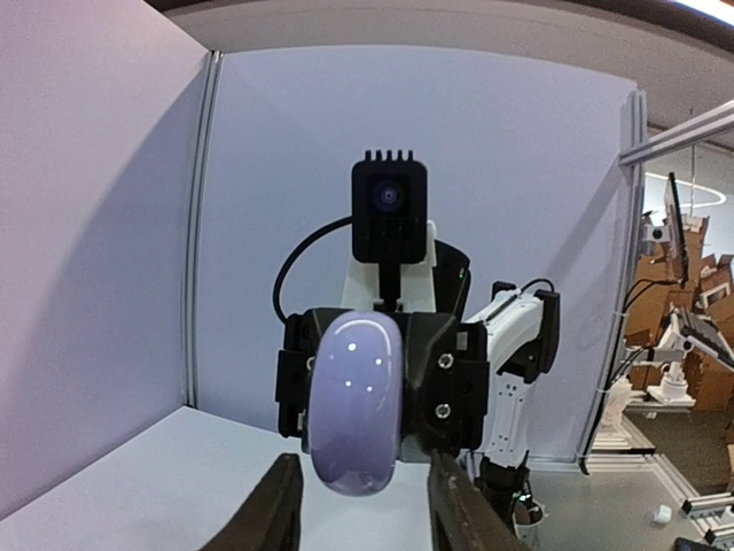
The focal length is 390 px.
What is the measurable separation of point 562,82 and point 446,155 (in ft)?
1.074

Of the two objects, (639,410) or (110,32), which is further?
(639,410)

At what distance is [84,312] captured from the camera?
0.598m

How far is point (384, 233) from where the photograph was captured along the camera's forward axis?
0.179 meters

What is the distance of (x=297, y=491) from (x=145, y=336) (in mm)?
850

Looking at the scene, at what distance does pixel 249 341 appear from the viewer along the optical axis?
93.1 cm

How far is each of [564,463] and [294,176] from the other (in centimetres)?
94.7

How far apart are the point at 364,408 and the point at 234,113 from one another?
3.162 ft

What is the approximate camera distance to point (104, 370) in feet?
2.158

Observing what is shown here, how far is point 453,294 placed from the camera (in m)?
0.260

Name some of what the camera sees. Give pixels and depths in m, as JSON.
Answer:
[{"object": "case", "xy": [357, 402], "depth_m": 0.078}]

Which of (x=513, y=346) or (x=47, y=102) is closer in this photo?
(x=513, y=346)

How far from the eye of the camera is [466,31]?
2.034m

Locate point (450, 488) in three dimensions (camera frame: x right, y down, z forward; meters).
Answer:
(0.019, 0.048, 0.075)

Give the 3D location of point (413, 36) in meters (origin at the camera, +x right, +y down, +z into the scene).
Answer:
(0.305, -1.428, 2.090)

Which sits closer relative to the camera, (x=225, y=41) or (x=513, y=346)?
(x=513, y=346)

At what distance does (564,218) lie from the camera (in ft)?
2.497

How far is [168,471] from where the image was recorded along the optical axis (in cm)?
64.2
